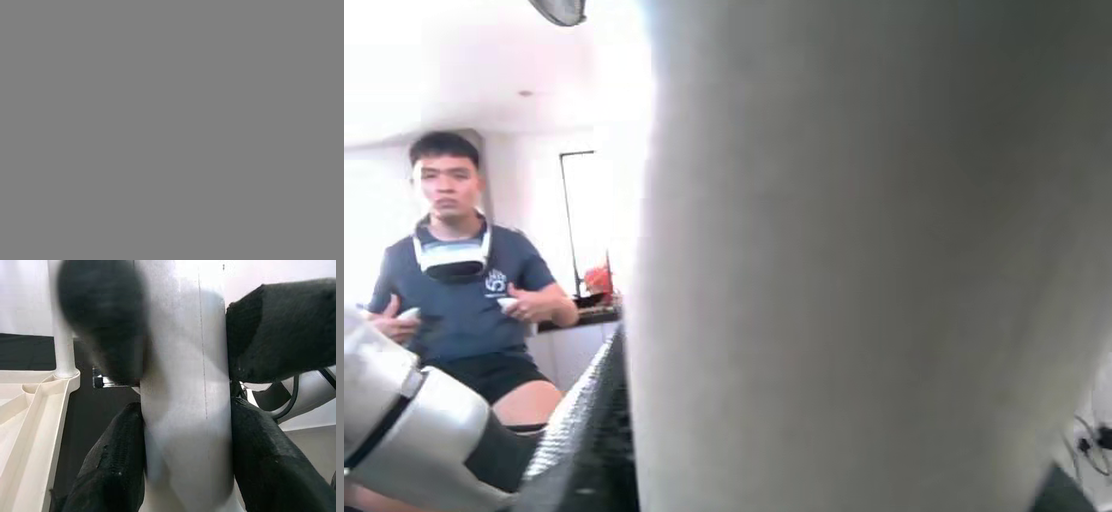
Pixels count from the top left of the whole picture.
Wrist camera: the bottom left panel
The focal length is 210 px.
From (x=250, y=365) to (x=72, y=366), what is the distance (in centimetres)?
43.4

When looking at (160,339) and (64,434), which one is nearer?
(160,339)

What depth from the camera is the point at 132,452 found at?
0.067 m

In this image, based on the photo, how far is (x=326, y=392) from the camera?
0.733 feet

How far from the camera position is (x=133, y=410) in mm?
81

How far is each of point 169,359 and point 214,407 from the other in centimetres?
2.2

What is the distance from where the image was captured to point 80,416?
375mm

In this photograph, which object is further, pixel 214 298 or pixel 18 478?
pixel 18 478

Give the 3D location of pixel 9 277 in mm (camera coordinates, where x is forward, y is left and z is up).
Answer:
(546, 421, 284)

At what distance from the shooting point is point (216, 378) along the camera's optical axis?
72mm

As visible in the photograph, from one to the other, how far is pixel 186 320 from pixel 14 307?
0.706 metres

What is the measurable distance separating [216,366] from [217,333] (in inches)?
0.43

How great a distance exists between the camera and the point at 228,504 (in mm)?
78

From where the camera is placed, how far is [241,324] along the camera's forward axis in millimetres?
65

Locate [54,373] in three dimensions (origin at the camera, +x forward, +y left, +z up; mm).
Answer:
(419, 233, 26)

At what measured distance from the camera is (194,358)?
0.068 metres
